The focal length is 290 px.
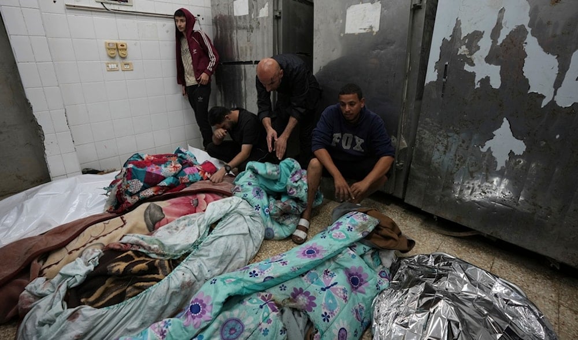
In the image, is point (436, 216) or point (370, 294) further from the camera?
point (436, 216)

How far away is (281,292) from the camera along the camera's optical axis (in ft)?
4.07

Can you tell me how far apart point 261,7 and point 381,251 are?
2.15 m

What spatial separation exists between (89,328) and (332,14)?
87.7 inches

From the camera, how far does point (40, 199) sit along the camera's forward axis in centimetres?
199

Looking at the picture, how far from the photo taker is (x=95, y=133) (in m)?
2.68

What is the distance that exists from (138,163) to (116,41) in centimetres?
136

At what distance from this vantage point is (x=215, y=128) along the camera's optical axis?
2.38 metres

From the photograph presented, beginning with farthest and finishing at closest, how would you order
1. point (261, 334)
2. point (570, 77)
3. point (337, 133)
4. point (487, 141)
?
1. point (337, 133)
2. point (487, 141)
3. point (570, 77)
4. point (261, 334)

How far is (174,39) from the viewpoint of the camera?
293 cm

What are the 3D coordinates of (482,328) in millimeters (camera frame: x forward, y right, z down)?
(1059, 697, 570)

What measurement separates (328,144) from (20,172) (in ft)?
8.15

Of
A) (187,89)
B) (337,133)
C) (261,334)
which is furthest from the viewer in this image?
(187,89)

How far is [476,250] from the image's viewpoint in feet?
5.79

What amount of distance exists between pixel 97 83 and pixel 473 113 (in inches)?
115

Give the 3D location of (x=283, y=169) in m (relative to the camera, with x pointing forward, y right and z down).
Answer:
(2.00, -0.04, -0.01)

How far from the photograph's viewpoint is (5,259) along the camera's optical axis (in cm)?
143

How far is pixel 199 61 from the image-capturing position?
283 cm

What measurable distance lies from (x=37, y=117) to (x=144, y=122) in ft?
2.93

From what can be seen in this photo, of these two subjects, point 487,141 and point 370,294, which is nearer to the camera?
point 370,294

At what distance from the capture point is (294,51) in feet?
8.79

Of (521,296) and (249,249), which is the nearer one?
(521,296)

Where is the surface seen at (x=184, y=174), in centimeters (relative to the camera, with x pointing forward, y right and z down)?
(215, -77, 4)
